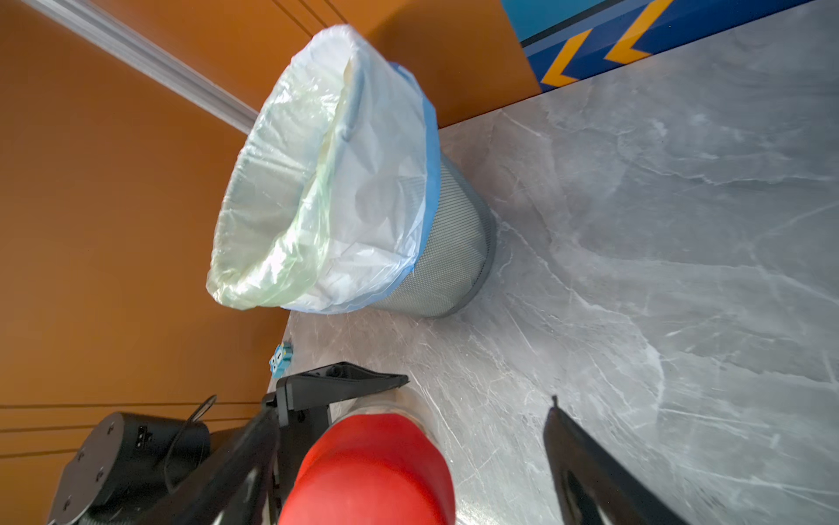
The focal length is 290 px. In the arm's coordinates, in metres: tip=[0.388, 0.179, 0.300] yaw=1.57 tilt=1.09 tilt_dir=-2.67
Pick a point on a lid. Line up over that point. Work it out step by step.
Lid: pixel (372, 469)
Going straight down, the gripper lands at: (601, 416)
Error right in the picture: about -0.022 m
Error up in the picture: about -0.014 m
Picture right, in the arm's axes = (cos(yaw), sin(yaw)) = (cos(1.57), sin(1.57)) = (0.001, 1.000)
Picture up, in the arm's axes = (-sin(yaw), cos(yaw)) = (-1.000, 0.001)
Move = error right * picture right + error up * picture up = -0.022 * (0.001, 1.000) + (-0.014) * (-1.000, 0.001) = (0.014, -0.022) m
Target = tip + move = (0.388, 0.179) + (0.014, -0.022) = (0.402, 0.157) m
Distance to move = sqrt(0.014^2 + (-0.022)^2) = 0.026 m
Lined up before moving (within 0.02 m)? 0.026 >= 0.02, so no
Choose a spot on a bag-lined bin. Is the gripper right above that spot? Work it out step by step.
Bag-lined bin: pixel (346, 182)
Going straight down, the gripper lands at: (601, 416)
Error right in the picture: about -0.075 m
Error up in the picture: about 0.139 m
Picture right, in the arm's axes = (cos(yaw), sin(yaw)) = (cos(1.57), sin(1.57)) = (0.001, 1.000)
Picture up, in the arm's axes = (-sin(yaw), cos(yaw)) = (-1.000, 0.001)
Move = error right * picture right + error up * picture up = -0.075 * (0.001, 1.000) + 0.139 * (-1.000, 0.001) = (-0.139, -0.075) m
Target = tip + move = (0.388, 0.179) + (-0.139, -0.075) = (0.249, 0.104) m
Distance to move = sqrt((-0.139)^2 + (-0.075)^2) = 0.158 m
Lined up (within 0.02 m)? 0.158 >= 0.02, so no
